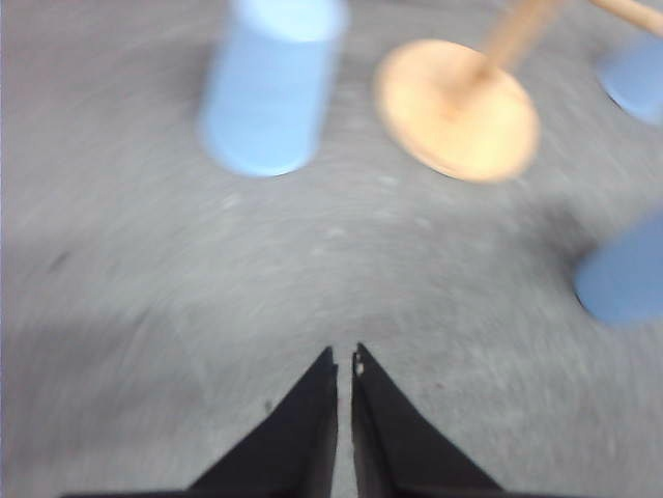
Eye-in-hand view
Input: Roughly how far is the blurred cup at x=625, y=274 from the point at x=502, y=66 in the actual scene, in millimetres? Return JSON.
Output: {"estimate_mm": 181}
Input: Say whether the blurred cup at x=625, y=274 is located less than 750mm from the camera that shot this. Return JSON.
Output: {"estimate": true}
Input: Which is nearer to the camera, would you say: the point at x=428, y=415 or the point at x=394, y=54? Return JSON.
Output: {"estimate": "point at x=428, y=415"}
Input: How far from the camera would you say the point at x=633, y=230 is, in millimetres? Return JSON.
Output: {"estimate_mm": 332}
